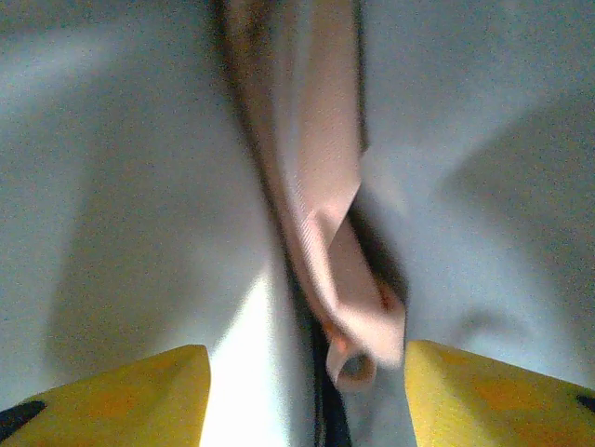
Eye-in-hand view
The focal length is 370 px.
### How far from the camera would you say point (437, 428) is?
A) 2.9 in
B) 1.9 in
A) 2.9 in

### camera to point (192, 415) distance pls
A) 4.7 in
B) 6.9 in
C) 3.2 in
D) 10.1 in
C) 3.2 in

### Give the depth of point (154, 372) relative to the camera.
A) 1.3 in
B) 0.9 in
C) 2.0 in
D) 3.0 in
D) 3.0 in

